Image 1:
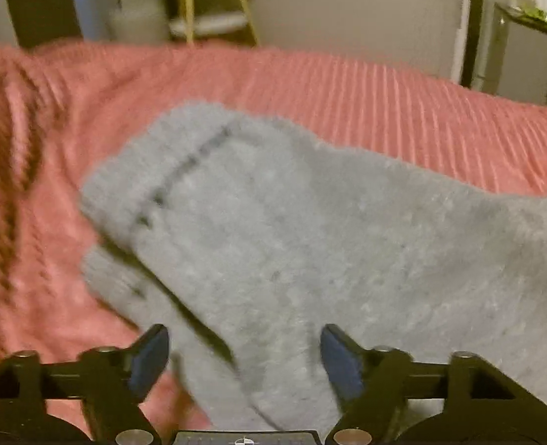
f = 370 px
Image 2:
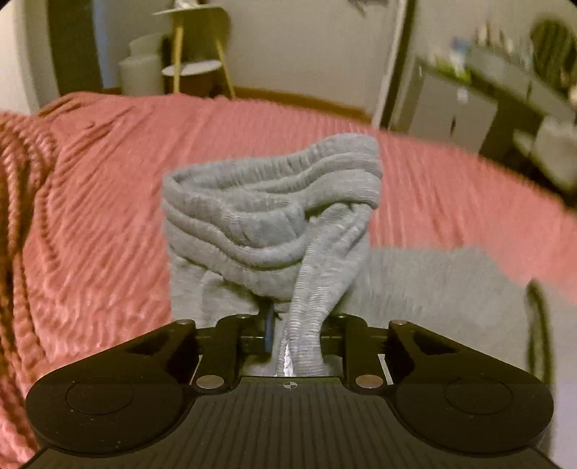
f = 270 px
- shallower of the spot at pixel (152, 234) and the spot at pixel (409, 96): spot at pixel (152, 234)
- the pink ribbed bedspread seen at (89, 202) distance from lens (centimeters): 26
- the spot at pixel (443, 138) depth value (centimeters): 114
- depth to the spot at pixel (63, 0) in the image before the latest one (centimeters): 209
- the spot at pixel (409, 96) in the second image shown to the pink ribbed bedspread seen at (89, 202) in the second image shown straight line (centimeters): 142
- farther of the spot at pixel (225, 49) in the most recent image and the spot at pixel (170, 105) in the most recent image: spot at pixel (225, 49) in the most recent image
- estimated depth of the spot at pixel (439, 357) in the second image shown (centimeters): 6
